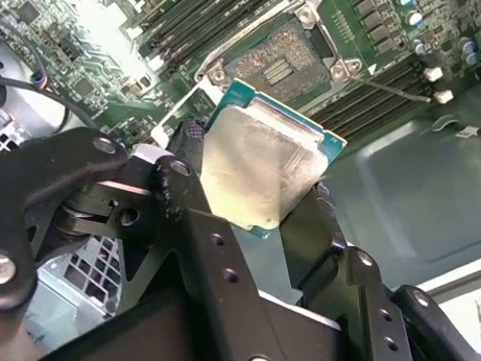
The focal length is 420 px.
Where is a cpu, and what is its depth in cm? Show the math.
Pixel: (262, 165)
Edge pixels: (211, 116), (303, 197)
Size in the image = √((303 − 211)² + (197 − 116)²) = 123 px
Actual size ≈ 4.4 cm
Distance from the camera = focal length × actual size / size in the image = 420 × 4.4 / 123 = 15.0 cm
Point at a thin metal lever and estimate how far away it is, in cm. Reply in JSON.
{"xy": [401, 93], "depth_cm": 29.8}
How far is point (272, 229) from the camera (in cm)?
16.0
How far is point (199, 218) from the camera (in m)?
0.090
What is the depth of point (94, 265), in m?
0.346
